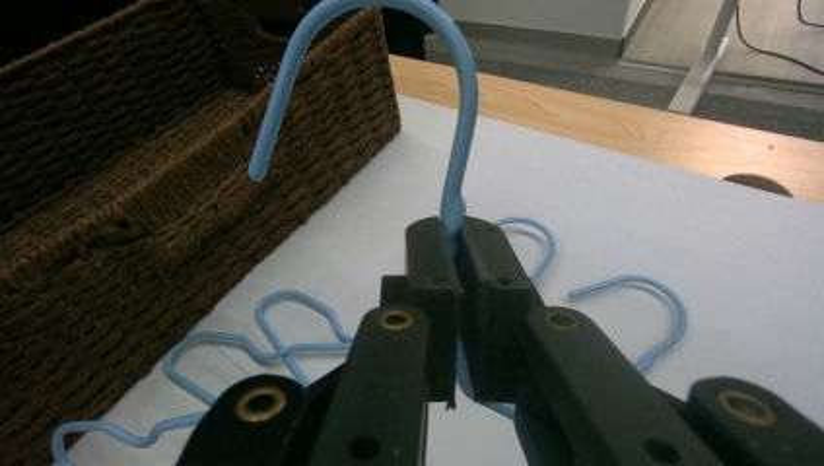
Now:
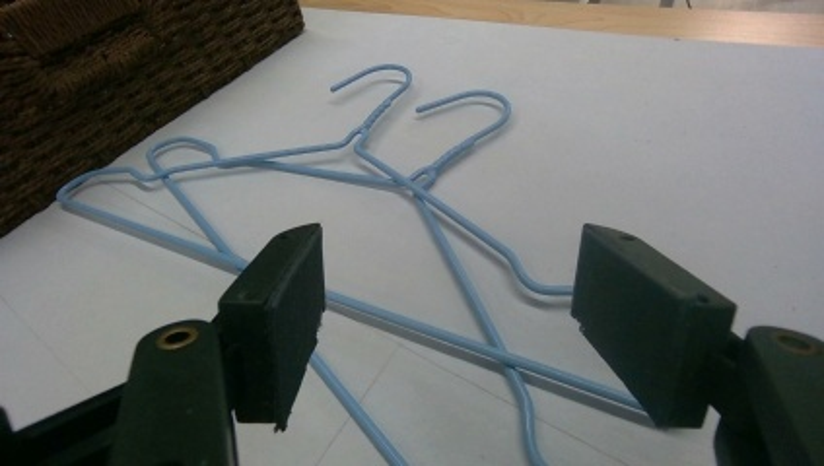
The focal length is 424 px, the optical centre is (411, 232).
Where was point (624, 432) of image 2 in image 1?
out of view
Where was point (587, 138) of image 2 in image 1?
[786, 369]
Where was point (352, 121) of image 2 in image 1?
hidden
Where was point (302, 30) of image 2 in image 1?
[398, 131]
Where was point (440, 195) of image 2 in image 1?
hidden
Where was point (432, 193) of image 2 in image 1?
hidden
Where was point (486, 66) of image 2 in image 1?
[632, 226]
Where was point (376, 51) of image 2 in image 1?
[493, 179]
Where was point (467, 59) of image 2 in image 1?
[606, 209]
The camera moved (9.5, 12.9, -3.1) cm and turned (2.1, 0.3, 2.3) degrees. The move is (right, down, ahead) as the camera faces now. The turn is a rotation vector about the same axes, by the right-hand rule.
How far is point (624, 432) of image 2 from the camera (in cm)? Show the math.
Match in image 1: out of view, so can't triangulate
Depth ≈ 14.8 cm
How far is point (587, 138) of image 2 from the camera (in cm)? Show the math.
Match in image 1: (786, 369)
Lens distortion: small
Corrected for the turn = (786, 369) rotated by (-2.1, -0.3, -2.3) degrees = (792, 370)
Disparity in y = 370 - 138 = 232 px
Pixels from centre = 370 - 232 = 138 px
Depth = (focal length × move down - pixels from centre × move ahead) / disparity = (424 × 12.9 - 138 × (-3.1)) / 232 = (5469.6 - (-427.8)) / 232 = 5897.4 / 232 = 25.4 cm
